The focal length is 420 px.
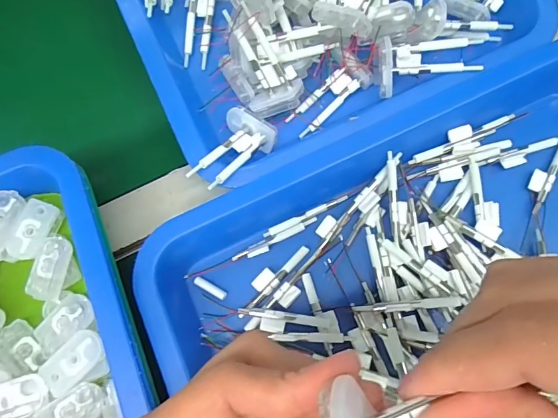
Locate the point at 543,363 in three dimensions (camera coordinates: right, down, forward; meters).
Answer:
(0.058, 0.034, 0.092)

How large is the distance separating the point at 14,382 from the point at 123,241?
10.1 cm

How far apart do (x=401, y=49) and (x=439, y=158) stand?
74 mm

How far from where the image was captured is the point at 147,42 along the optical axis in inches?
10.95

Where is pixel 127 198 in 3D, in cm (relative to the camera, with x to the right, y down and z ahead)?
(-10.5, -0.8, 29.2)

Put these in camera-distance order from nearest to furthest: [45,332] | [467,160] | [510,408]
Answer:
[510,408]
[45,332]
[467,160]

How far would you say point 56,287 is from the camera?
0.252m

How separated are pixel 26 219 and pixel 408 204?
0.783 feet

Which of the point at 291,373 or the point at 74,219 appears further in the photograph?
the point at 74,219

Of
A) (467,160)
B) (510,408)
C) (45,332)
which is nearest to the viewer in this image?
(510,408)

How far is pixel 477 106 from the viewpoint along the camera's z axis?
11.11 inches

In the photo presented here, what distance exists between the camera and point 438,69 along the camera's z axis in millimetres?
267

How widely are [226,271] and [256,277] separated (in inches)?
0.80

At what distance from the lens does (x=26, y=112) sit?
23.78 inches

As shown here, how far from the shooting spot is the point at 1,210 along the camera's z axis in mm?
261

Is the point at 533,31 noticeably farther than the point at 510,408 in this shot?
Yes

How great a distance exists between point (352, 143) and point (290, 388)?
184mm

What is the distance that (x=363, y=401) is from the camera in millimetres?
124

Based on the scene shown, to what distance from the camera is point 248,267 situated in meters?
0.269

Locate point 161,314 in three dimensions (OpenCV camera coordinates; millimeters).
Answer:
(-67, 61, 242)

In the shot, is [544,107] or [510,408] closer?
[510,408]

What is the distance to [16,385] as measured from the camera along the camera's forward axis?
0.758 ft
